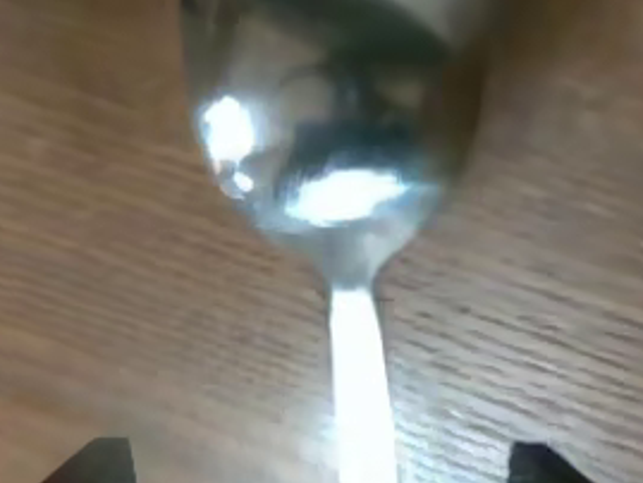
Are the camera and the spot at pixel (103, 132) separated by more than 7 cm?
yep
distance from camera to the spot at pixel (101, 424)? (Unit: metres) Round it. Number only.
0.15
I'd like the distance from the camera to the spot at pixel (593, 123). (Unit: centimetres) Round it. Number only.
12
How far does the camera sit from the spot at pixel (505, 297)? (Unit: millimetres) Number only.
133
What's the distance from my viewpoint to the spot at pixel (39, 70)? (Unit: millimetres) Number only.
123
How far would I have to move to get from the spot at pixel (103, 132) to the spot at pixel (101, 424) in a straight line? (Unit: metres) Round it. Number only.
0.06
